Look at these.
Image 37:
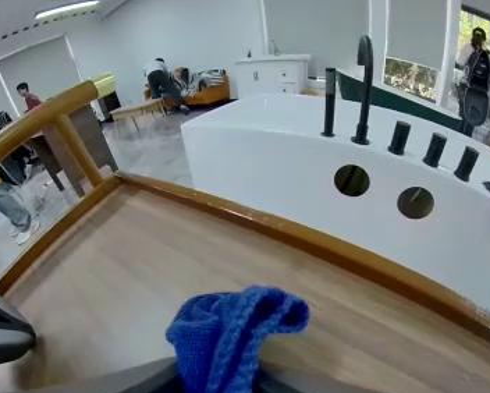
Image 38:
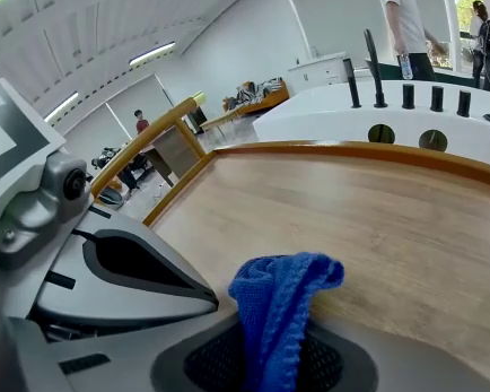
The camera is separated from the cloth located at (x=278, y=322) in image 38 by 6.3 cm.
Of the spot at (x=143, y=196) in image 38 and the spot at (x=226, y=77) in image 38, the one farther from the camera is the spot at (x=226, y=77) in image 38.
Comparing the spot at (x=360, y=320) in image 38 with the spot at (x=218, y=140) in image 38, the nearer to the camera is the spot at (x=360, y=320) in image 38.
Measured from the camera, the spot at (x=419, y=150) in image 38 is 11.9 cm away.
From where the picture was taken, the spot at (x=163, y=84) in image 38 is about 482.1 cm away.
